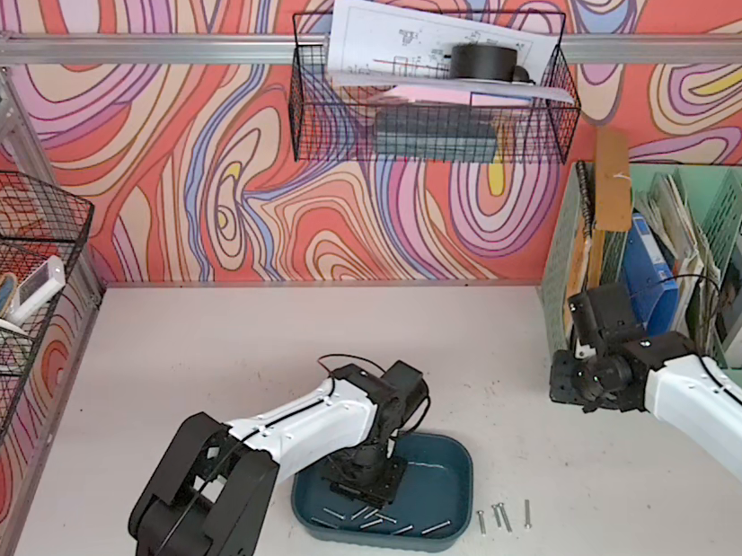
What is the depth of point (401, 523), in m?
0.931
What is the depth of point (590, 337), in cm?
74.0
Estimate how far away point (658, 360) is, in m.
0.631
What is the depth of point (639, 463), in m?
1.001
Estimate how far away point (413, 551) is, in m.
0.899
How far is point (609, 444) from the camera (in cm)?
100.7
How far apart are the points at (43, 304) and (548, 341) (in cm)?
78.4
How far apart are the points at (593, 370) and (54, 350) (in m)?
0.889
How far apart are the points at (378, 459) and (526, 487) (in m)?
0.282
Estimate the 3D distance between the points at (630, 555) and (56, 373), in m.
0.965
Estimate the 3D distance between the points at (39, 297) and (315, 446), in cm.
38.9
